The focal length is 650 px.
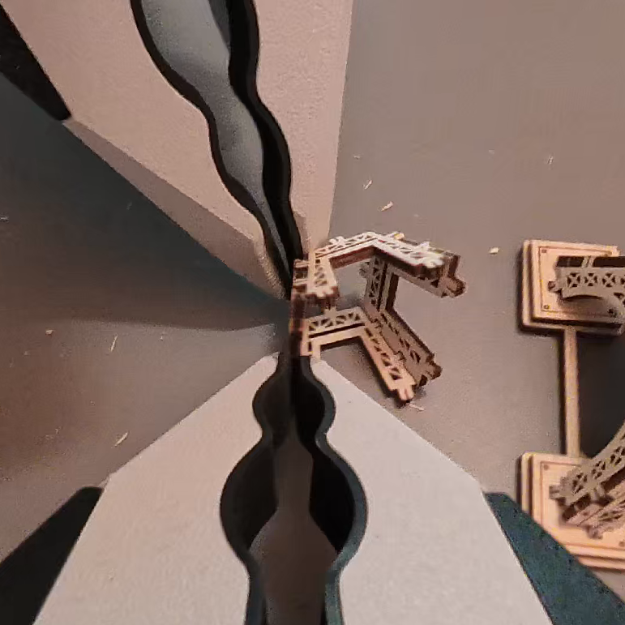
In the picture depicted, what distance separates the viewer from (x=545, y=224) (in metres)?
0.188

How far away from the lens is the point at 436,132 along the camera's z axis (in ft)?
0.667

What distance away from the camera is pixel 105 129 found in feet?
0.433

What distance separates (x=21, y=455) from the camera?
5.98 inches

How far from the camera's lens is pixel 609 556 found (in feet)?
0.449

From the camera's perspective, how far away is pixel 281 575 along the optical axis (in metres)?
0.139

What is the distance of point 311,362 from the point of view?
0.431ft

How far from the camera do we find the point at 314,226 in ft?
0.513

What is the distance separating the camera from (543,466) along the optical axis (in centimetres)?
14.7
